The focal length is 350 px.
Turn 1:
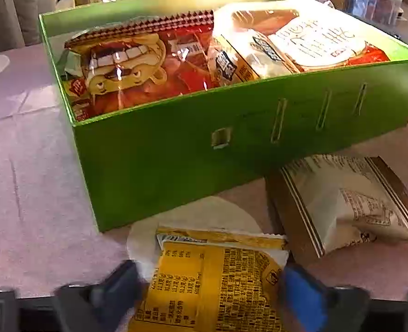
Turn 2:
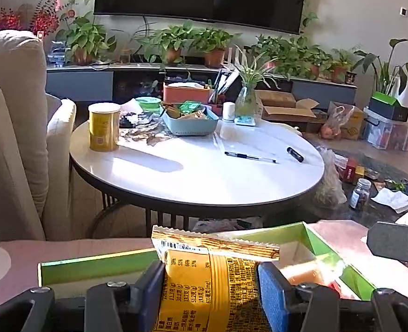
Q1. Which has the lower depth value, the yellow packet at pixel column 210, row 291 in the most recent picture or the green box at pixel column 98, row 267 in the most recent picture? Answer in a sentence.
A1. For the yellow packet at pixel column 210, row 291 in the most recent picture versus the green box at pixel column 98, row 267 in the most recent picture, closer to the camera is the yellow packet.

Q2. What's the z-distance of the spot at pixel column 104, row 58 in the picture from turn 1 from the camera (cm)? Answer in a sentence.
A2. The spot at pixel column 104, row 58 in the picture from turn 1 sits 17.3 centimetres from the camera.

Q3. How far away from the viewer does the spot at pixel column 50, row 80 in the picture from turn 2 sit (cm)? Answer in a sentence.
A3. From the lens, the spot at pixel column 50, row 80 in the picture from turn 2 is about 208.9 centimetres away.

